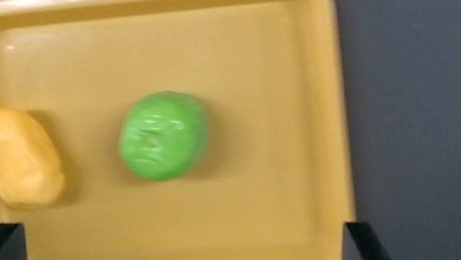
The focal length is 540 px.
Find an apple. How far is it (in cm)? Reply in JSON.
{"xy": [164, 136], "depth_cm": 42.5}
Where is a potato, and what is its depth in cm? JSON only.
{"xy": [22, 157], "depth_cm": 44.8}
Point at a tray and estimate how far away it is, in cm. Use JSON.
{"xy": [308, 134], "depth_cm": 47.4}
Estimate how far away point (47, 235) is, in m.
0.49
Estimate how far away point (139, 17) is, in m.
0.49
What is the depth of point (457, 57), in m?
0.47
